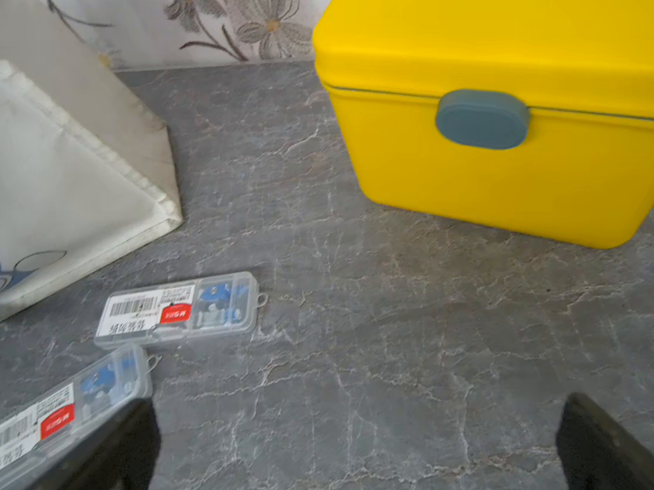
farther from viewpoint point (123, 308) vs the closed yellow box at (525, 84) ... point (123, 308)
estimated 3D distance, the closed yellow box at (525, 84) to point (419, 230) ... 15.3 centimeters
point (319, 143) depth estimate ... 39.8 centimeters
